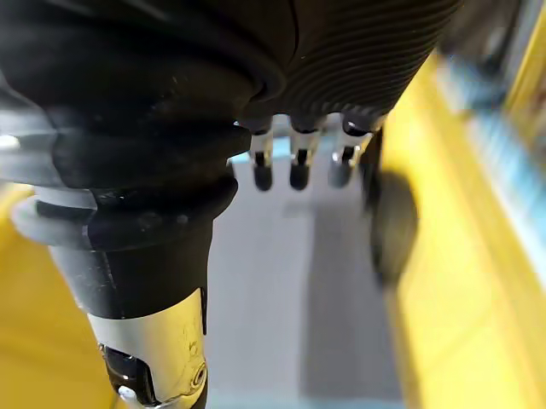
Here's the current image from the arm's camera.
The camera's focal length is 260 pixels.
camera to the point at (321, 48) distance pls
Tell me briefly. Roughly 0.064 m.
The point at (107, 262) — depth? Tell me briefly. Close to 0.067 m.
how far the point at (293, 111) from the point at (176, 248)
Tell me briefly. Looks like 0.058 m.
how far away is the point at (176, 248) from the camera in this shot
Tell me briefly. 0.072 m.
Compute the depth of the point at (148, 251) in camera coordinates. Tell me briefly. About 0.068 m.
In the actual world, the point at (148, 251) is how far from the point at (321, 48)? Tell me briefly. ~0.068 m
